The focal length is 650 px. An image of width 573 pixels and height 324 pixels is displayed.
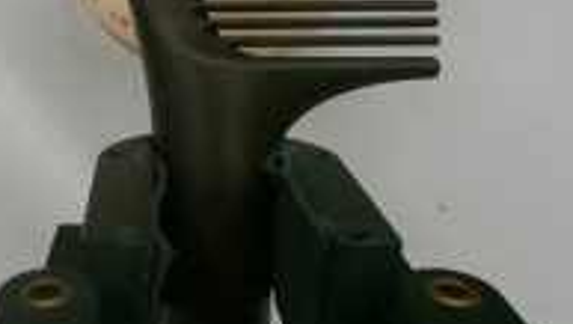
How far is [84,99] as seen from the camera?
21.3 centimetres

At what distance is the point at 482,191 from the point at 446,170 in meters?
0.013

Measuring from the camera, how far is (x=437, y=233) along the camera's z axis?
223mm

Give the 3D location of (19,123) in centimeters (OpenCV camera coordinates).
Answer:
(-8.8, -1.3, 20.3)

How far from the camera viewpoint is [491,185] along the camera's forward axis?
23.7cm

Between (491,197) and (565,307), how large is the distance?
0.132ft

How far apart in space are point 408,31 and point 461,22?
0.634 ft

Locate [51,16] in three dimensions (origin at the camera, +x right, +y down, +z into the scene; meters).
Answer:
(-0.086, -0.054, 0.225)

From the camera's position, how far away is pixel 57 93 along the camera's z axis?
0.211 metres

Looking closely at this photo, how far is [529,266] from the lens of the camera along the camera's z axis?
8.90 inches

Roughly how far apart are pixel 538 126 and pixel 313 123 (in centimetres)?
8.4

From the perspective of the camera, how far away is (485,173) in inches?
9.41

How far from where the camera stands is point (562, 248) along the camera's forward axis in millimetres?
233

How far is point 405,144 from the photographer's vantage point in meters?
0.237

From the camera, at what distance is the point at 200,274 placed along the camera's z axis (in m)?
0.085

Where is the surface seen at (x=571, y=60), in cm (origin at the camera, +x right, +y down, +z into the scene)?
(10.7, -3.9, 27.4)
